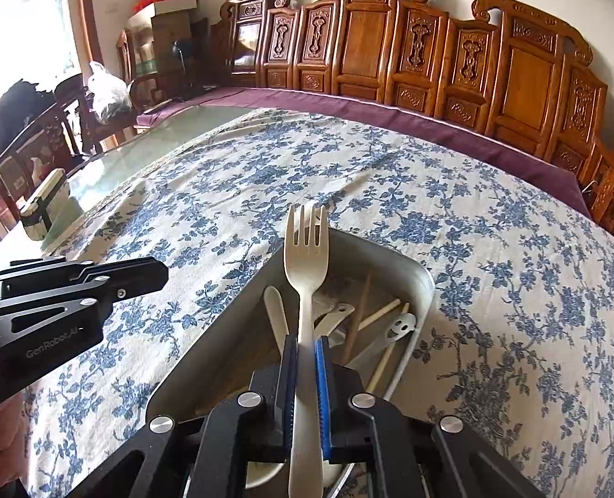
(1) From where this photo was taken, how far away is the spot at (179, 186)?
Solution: 411 mm
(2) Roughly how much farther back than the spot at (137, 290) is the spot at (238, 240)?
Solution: 175 mm
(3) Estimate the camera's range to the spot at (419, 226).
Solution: 320 mm
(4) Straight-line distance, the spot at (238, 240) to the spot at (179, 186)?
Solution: 182 mm
